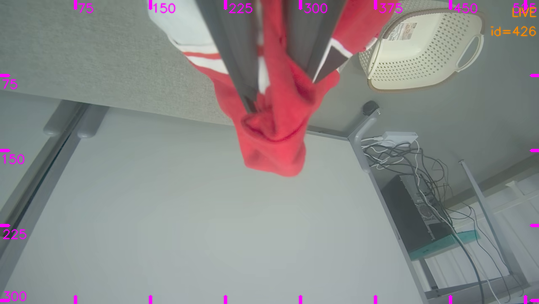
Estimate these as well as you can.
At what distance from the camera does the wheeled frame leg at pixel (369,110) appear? 824 millimeters from the camera.
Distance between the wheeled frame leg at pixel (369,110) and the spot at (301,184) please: Roughly 436 millimeters.
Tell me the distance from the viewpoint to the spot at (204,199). 528 millimeters or so.
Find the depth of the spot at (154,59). Maybe 245 millimeters.
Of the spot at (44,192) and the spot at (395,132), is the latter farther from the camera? yes
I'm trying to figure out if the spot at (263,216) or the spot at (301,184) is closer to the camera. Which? That would be the spot at (263,216).
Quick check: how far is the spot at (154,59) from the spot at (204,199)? Best guess: 377 millimeters.
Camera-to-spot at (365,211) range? Looks like 672 millimeters.
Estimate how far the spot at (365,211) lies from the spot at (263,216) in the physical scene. approx 354 millimeters
